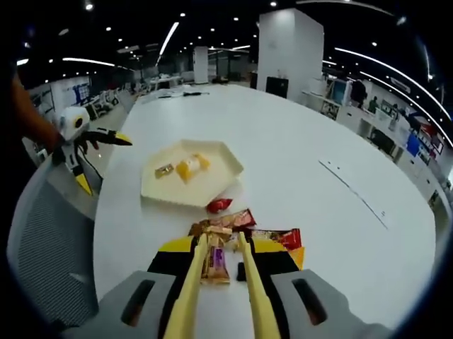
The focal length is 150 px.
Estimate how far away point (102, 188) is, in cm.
28.1
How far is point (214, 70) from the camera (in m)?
5.139
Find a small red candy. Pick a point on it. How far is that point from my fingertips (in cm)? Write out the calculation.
Where the fingertips would meet: pixel (235, 233), depth ≈ 12.8 cm
Small red candy: pixel (217, 205), depth ≈ 23.9 cm
Forward = object depth − fingertip depth = 23.9 − 12.8 = 11.1 cm
Right of the fingertips ≈ -2.1 cm
Down from the fingertips ≈ -0.2 cm
Total distance = √(forward² + right² + down²) = √(11.1² + (-2.1)² + (-0.2)²) = 11.3 cm
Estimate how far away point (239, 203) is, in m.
0.266
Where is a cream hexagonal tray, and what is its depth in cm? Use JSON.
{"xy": [209, 183], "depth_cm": 29.7}
